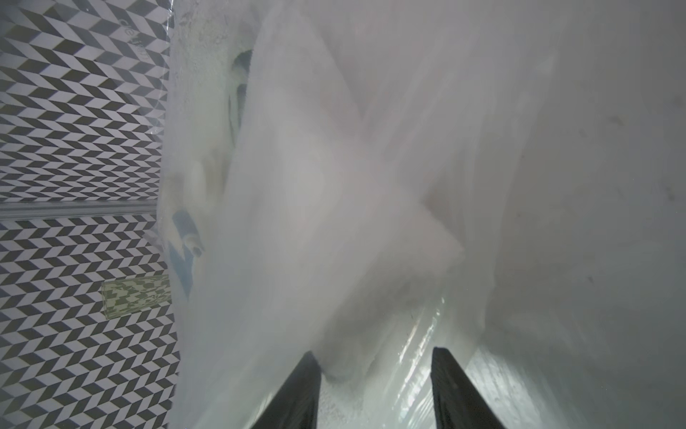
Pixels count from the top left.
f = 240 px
> I want to know how far point column 574, row 33 is from the camera. [cm]
6.8 cm
> is the camera less than 100 cm away from point column 155, row 409
Write 1 for yes and 0 for no.
1
> Which one's nearer, point column 555, row 142 or point column 75, row 358?
point column 555, row 142
> Please tell me the depth of point column 620, row 102 as seen from the camera. [cm]
6.3 cm
